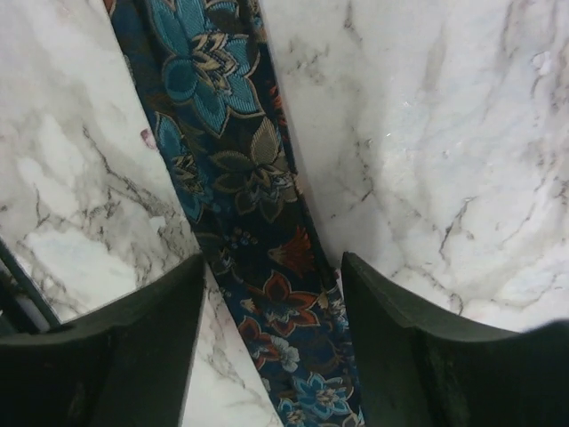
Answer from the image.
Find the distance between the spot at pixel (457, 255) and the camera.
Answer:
0.148 m, roughly.
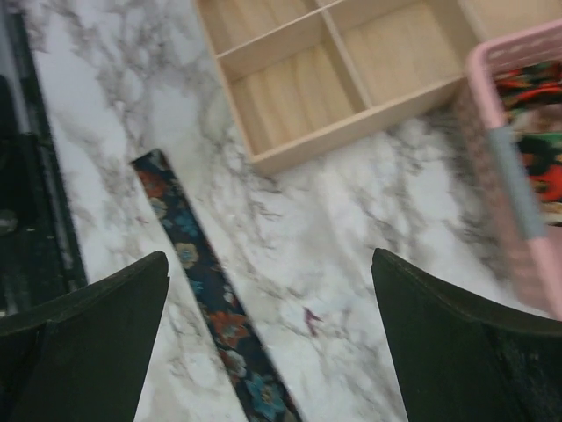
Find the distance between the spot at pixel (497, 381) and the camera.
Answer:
0.062 m, roughly.
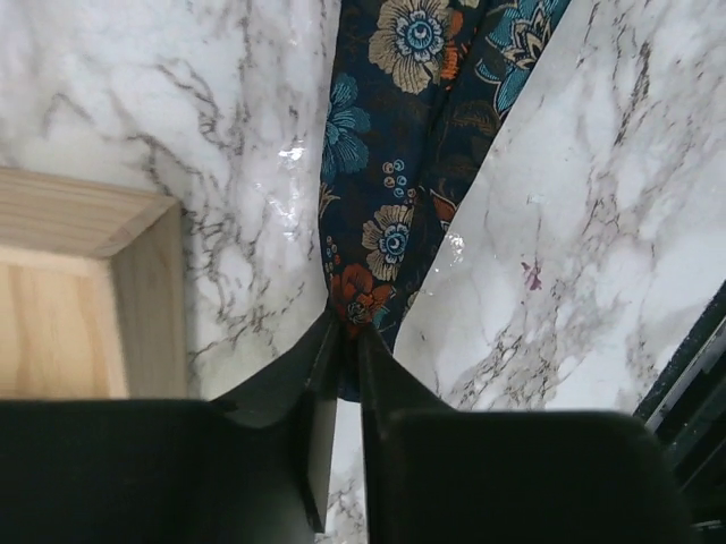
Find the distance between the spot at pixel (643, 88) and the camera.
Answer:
0.139 m, roughly.
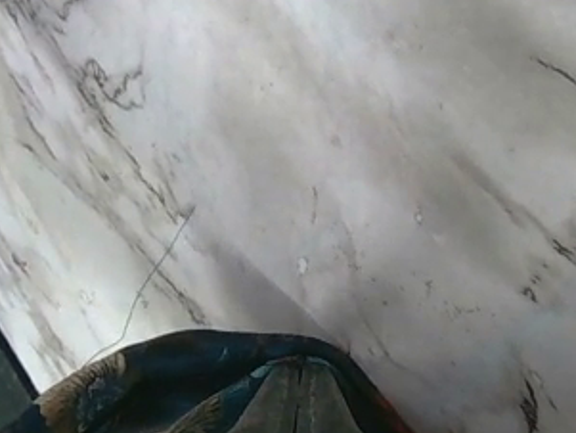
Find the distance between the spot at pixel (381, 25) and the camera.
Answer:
0.111 m, roughly.
